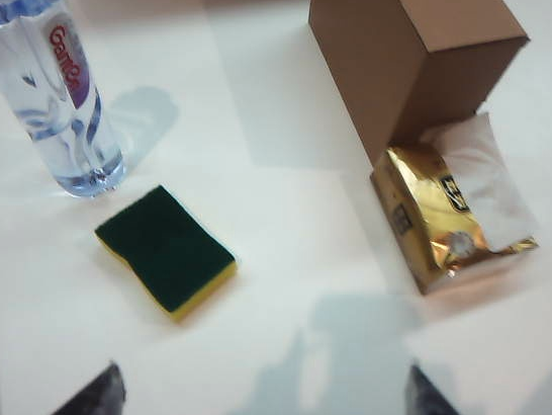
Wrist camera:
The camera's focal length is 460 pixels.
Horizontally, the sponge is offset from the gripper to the left.
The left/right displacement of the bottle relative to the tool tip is sixteen centimetres to the left.
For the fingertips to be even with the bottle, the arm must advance twenty-four centimetres.
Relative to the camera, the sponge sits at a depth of thirty-nine centimetres.
